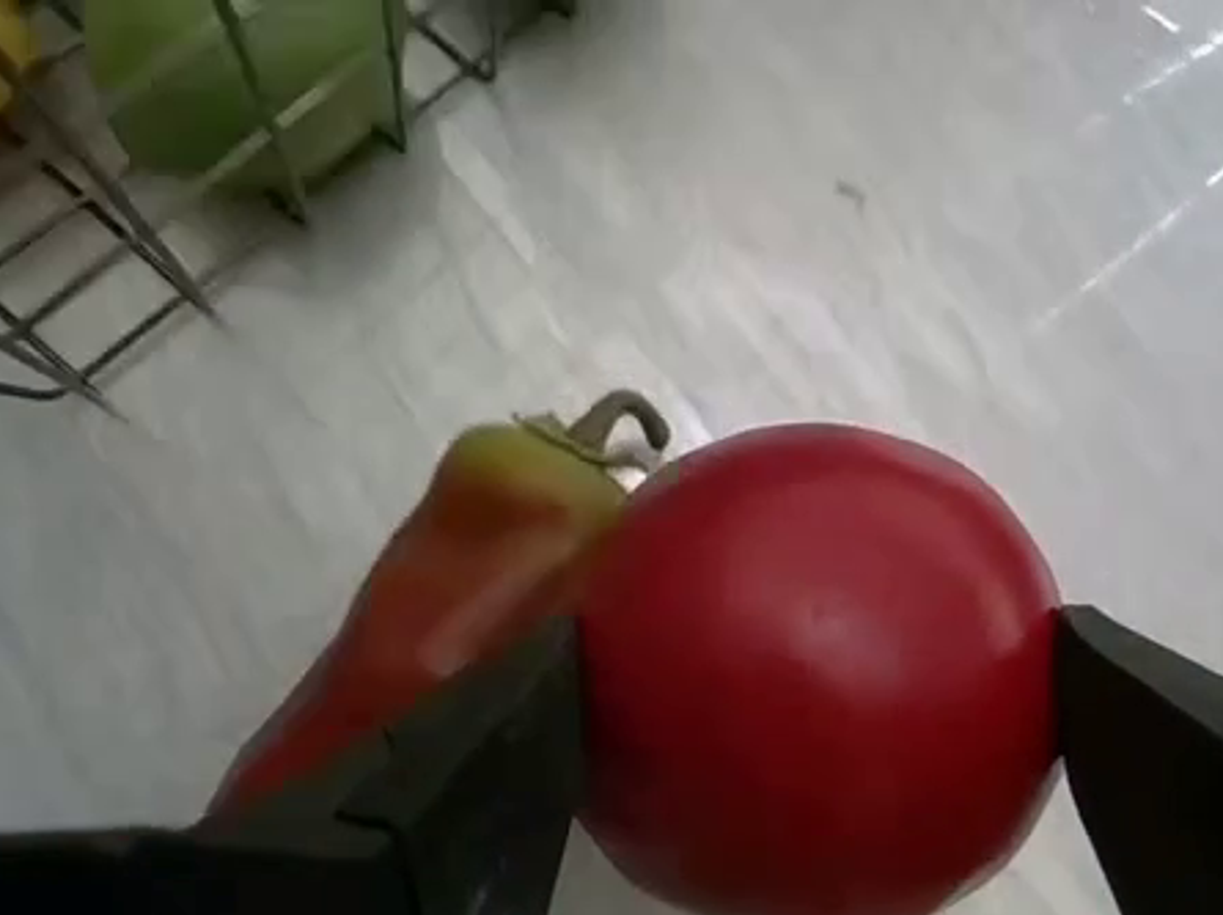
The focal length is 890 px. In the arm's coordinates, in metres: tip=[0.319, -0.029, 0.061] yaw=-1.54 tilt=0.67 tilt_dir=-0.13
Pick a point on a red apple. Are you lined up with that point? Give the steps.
Red apple: at (812, 674)
Where the gripper would land, going straight down: (823, 651)
Error right in the image ~ -0.005 m
Error up in the image ~ -0.005 m
Image right, in the arm's axes = (cos(yaw), sin(yaw)) = (cos(-1.54), sin(-1.54)) = (0.031, -1.000)
Image up, in the arm's axes = (-sin(yaw), cos(yaw)) = (1.000, 0.031)
Move = error right * image right + error up * image up = -0.005 * (0.031, -1.000) + (-0.005) * (1.000, 0.031) = (-0.005, 0.005) m
Target = tip + move = (0.319, -0.029) + (-0.005, 0.005) = (0.314, -0.024) m
Length of the move = sqrt((-0.005)**2 + 0.005**2) = 0.007 m
Lined up (within 0.02 m)? 0.007 < 0.02, so yes
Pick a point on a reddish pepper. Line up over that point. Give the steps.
Reddish pepper: at (408, 619)
Where the gripper would land, going straight down: (823, 651)
Error right in the image ~ -0.057 m
Error up in the image ~ 0.008 m
Image right, in the arm's axes = (cos(yaw), sin(yaw)) = (cos(-1.54), sin(-1.54)) = (0.031, -1.000)
Image up, in the arm's axes = (-sin(yaw), cos(yaw)) = (1.000, 0.031)
Move = error right * image right + error up * image up = -0.057 * (0.031, -1.000) + 0.008 * (1.000, 0.031) = (0.006, 0.057) m
Target = tip + move = (0.319, -0.029) + (0.006, 0.057) = (0.325, 0.028) m
Length of the move = sqrt(0.006**2 + 0.057**2) = 0.057 m
Lined up before moving (within 0.02 m)? 0.057 >= 0.02, so no
